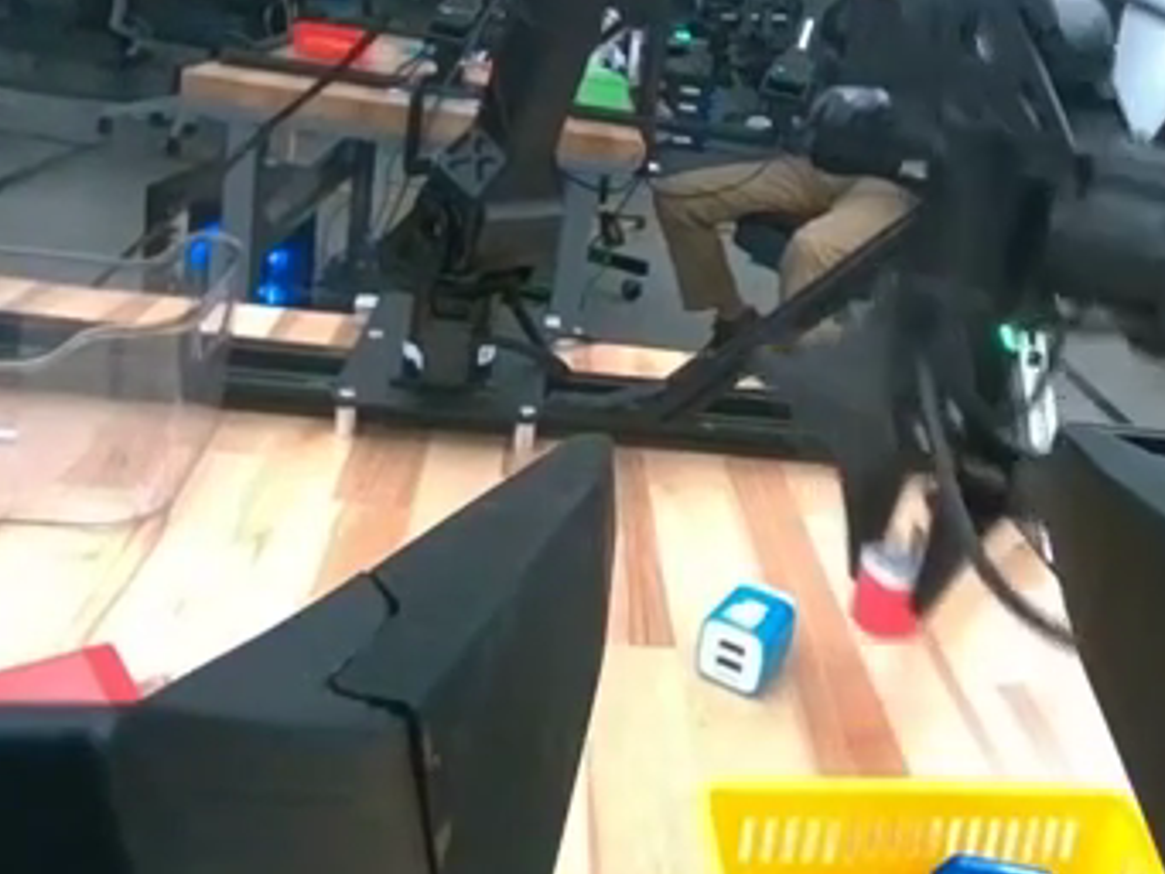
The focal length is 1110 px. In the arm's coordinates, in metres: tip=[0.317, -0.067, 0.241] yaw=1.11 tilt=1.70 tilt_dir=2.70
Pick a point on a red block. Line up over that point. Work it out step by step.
Red block: pixel (80, 674)
Spot straight below the gripper: below the image
Error right in the image ≈ -0.211 m
Error up in the image ≈ 0.248 m
Image right, in the arm's axes = (cos(yaw), sin(yaw)) = (cos(1.11), sin(1.11)) = (0.445, 0.896)
Image up, in the arm's axes = (-sin(yaw), cos(yaw)) = (-0.896, 0.445)
Move = error right × image right + error up × image up = -0.211 × (0.445, 0.896) + 0.248 × (-0.896, 0.445) = (-0.316, -0.079) m
New position = tip + move = (0.317, -0.067) + (-0.316, -0.079) = (0.001, -0.146) m
Length of the move = √((-0.316)² + (-0.079)²) = 0.326 m
Already lined up (within 0.02 m)? 0.326 ≥ 0.02, so no
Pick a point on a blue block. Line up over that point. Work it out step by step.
Blue block: pixel (749, 623)
Spot straight below the gripper: below the image
Error right in the image ≈ 0.028 m
Error up in the image ≈ 0.344 m
Image right, in the arm's axes = (cos(yaw), sin(yaw)) = (cos(1.11), sin(1.11)) = (0.445, 0.896)
Image up, in the arm's axes = (-sin(yaw), cos(yaw)) = (-0.896, 0.445)
Move = error right × image right + error up × image up = 0.028 × (0.445, 0.896) + 0.344 × (-0.896, 0.445) = (-0.296, 0.178) m
New position = tip + move = (0.317, -0.067) + (-0.296, 0.178) = (0.021, 0.111) m
Length of the move = √((-0.296)² + 0.178²) = 0.345 m
Already lined up (within 0.02 m)? 0.345 ≥ 0.02, so no
